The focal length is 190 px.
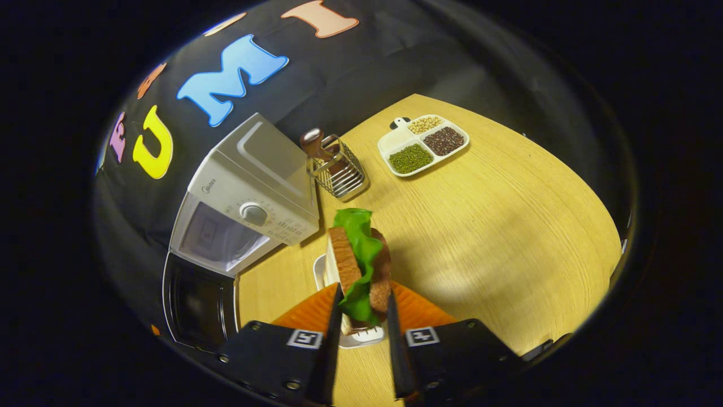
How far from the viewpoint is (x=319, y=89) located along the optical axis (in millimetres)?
415

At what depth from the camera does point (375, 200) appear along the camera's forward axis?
311 millimetres

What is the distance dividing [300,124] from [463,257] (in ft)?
1.813

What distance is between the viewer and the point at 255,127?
1.041ft

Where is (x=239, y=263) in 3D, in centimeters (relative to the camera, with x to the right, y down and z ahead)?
(-34.9, 18.0, 40.3)

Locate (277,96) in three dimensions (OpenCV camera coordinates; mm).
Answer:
(-250, -368, 395)

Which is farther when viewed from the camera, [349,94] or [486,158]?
[349,94]

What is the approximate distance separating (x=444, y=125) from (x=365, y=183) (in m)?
0.202

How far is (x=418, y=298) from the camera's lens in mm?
104

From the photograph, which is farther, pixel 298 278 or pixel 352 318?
pixel 298 278

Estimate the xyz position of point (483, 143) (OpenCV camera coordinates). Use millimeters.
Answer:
(208, -123, 242)

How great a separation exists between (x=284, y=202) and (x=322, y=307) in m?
0.217

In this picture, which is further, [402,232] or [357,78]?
[357,78]

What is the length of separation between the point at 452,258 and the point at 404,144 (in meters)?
0.238

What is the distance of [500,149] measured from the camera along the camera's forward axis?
0.717ft

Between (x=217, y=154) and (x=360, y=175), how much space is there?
0.791ft

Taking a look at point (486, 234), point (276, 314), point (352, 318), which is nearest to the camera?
point (352, 318)

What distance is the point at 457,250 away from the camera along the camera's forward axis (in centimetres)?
19.4

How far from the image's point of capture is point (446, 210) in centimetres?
23.1

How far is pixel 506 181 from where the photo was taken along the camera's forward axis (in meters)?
0.194

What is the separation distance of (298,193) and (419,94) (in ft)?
1.697

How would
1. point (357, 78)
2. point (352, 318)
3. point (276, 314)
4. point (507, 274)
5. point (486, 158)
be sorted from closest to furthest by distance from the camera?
point (352, 318)
point (507, 274)
point (486, 158)
point (276, 314)
point (357, 78)

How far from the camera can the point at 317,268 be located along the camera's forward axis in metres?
0.225
